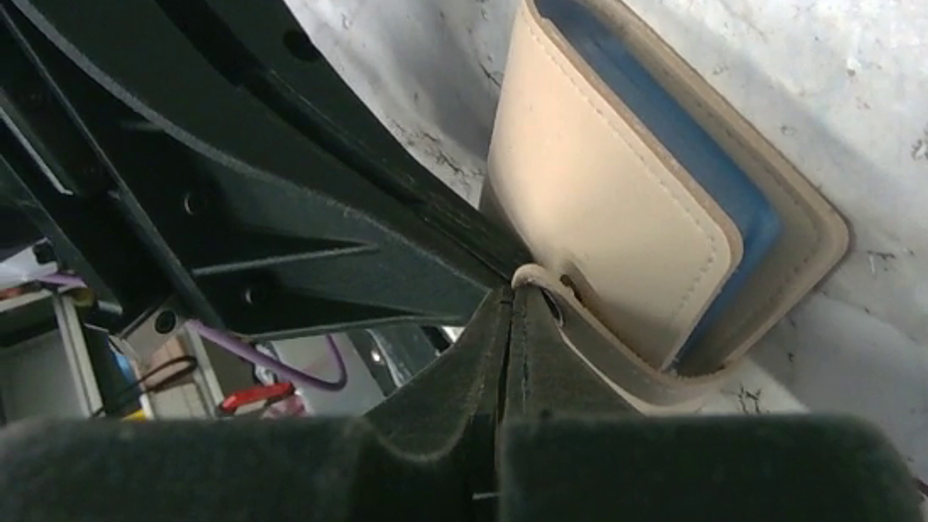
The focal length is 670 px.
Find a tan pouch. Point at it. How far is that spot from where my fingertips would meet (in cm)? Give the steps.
Where the fingertips would meet: at (521, 299), depth ≈ 14.9 cm
Tan pouch: at (634, 248), depth ≈ 12.2 cm
Ahead = object depth − fingertip depth = 12.2 − 14.9 = -2.7 cm
Right of the fingertips ≈ 2.2 cm
Down from the fingertips ≈ -1.3 cm
Distance = √(ahead² + right² + down²) = √((-2.7)² + 2.2² + (-1.3)²) = 3.7 cm
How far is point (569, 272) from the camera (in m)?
0.143
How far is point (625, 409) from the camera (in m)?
0.081
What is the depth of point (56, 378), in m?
2.282
